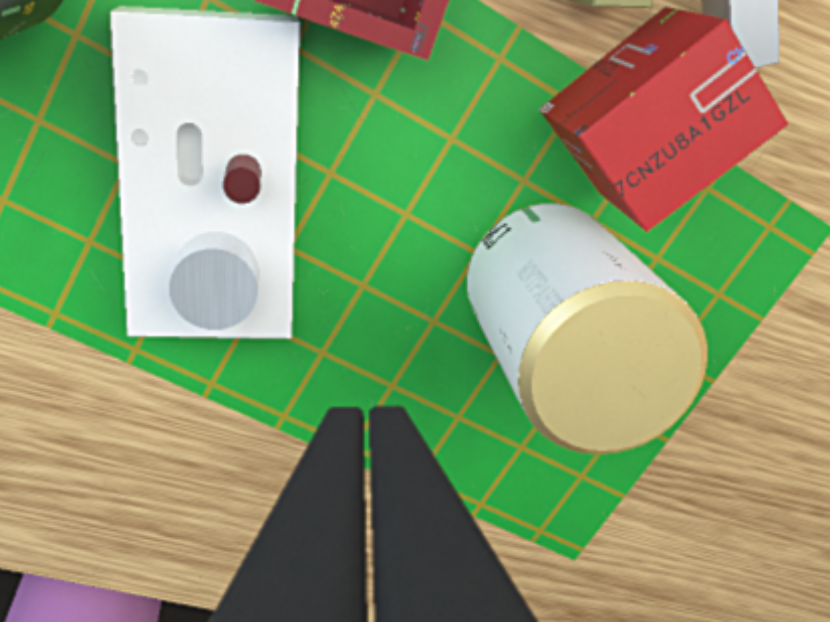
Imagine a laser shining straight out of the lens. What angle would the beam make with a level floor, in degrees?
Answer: 66°
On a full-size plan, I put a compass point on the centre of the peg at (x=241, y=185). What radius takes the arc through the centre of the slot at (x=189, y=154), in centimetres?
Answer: 2 cm
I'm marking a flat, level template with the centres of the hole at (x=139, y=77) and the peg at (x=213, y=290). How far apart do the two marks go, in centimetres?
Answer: 9 cm
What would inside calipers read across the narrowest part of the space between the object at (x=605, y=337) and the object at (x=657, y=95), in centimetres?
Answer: 1 cm
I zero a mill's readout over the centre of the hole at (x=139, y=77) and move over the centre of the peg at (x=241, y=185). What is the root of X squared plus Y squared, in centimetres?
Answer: 6 cm
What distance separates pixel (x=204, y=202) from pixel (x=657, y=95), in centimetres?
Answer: 19 cm
